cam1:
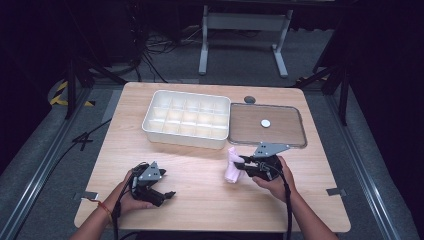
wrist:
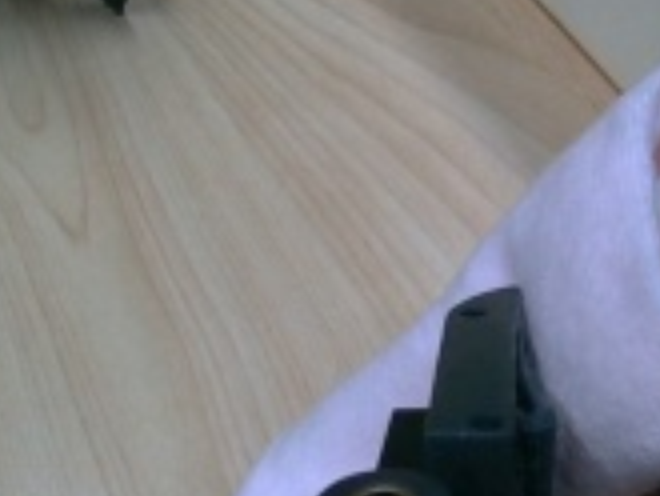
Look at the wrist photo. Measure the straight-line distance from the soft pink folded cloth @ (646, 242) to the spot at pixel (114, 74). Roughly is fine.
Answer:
23 cm
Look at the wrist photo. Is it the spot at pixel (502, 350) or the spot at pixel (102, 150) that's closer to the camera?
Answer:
The spot at pixel (502, 350)
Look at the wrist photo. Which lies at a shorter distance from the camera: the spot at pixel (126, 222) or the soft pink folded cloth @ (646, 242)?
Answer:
The soft pink folded cloth @ (646, 242)
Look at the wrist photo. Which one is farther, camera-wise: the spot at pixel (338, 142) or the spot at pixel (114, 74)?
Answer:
The spot at pixel (114, 74)
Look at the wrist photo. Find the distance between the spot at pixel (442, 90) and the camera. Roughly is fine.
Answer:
25 cm
